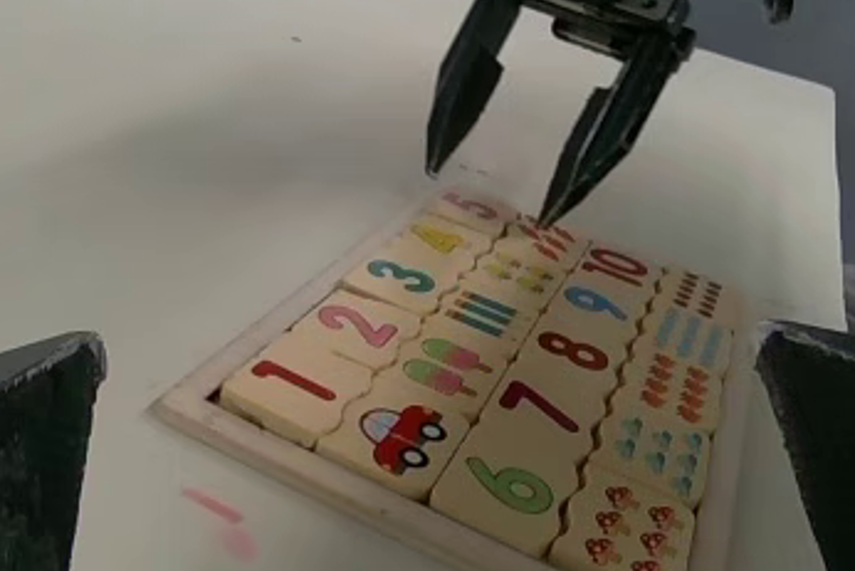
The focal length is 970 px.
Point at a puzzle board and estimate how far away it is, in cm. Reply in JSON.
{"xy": [515, 394], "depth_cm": 25.6}
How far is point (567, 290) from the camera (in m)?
0.32
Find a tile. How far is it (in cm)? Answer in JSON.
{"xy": [295, 389], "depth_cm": 23.7}
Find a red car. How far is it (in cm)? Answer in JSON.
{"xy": [404, 431], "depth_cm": 23.1}
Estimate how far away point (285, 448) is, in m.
0.22
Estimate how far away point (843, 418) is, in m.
0.09
